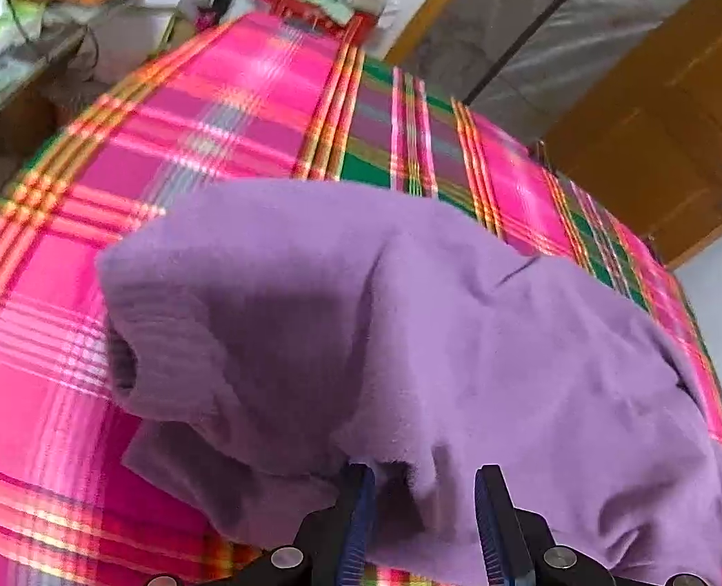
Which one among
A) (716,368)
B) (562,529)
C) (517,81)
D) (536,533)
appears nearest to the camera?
(536,533)

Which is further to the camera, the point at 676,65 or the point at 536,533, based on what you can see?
the point at 676,65

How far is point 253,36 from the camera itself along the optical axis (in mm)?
358

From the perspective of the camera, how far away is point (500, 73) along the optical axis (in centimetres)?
158.4

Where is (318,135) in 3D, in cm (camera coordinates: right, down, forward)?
(-3.3, -11.4, 29.3)

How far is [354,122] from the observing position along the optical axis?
33.0 centimetres

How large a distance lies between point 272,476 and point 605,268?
0.41 meters

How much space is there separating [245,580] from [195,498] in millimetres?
72

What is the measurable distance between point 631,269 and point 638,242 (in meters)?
0.13

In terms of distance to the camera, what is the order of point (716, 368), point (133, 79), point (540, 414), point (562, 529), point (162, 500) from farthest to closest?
point (716, 368)
point (133, 79)
point (540, 414)
point (562, 529)
point (162, 500)

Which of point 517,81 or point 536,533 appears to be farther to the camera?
point 517,81

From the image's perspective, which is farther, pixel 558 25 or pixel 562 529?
pixel 558 25

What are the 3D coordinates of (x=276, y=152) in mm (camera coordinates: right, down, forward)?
(-56, -91, 262)

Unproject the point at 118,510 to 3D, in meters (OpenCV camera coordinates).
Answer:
(-0.089, 0.070, 0.117)

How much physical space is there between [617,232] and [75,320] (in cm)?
60.0

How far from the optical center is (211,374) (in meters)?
0.12

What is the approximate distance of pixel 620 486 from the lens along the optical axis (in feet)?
0.59

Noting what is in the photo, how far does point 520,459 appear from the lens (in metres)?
0.18

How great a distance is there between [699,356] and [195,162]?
2.048 ft

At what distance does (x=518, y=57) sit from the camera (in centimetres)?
151.5

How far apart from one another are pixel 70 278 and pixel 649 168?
145.0 cm

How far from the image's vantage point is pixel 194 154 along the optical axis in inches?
9.05

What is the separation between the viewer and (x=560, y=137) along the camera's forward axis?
5.385 feet
